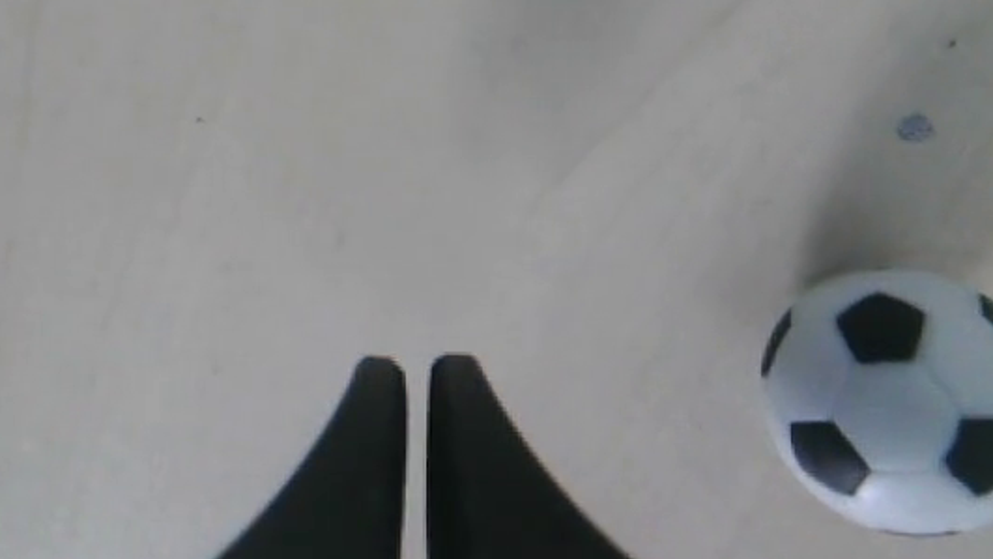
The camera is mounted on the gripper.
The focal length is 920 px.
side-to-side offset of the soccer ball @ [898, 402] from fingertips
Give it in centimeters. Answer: 5.6 centimeters to the right
